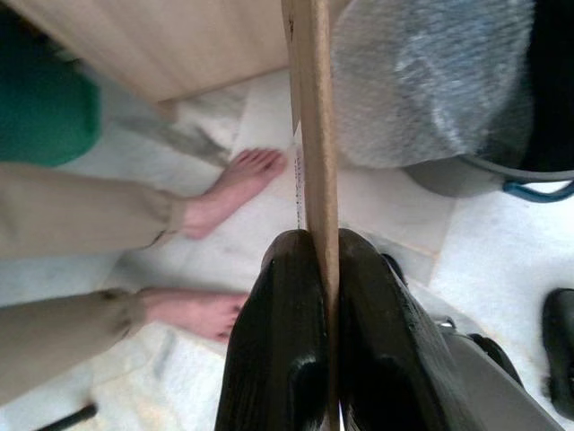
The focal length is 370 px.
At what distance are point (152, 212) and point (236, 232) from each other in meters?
0.19

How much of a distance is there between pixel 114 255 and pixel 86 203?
0.34 m

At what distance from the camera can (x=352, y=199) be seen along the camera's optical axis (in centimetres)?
65.6

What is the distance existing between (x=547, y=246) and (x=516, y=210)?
0.07 meters

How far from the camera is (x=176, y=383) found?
2.241 ft

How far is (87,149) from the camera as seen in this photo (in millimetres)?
821

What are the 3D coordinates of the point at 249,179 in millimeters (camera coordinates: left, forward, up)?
(72, 664, 66)

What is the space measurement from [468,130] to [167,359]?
0.64 metres

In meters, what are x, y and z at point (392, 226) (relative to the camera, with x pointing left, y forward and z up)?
(-0.180, 0.635, -0.020)

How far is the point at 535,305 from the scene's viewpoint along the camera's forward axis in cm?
58.0

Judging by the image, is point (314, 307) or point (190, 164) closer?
point (314, 307)

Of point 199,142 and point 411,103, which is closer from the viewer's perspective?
point 411,103

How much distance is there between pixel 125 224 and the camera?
1.623ft

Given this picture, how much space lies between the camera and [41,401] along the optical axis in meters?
0.74

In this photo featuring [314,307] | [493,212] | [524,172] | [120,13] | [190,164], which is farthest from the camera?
[190,164]

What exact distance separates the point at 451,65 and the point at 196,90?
43.5 cm

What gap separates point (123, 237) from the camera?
506 millimetres

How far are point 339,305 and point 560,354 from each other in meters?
0.66

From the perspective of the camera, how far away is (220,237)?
2.290 feet

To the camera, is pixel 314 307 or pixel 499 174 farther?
pixel 499 174

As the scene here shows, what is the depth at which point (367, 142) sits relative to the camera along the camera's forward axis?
0.43 meters

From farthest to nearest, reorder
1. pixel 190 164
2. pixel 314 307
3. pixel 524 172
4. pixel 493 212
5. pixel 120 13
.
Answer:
pixel 190 164
pixel 493 212
pixel 120 13
pixel 524 172
pixel 314 307

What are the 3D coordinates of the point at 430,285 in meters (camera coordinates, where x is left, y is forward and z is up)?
(-0.239, 0.611, -0.118)
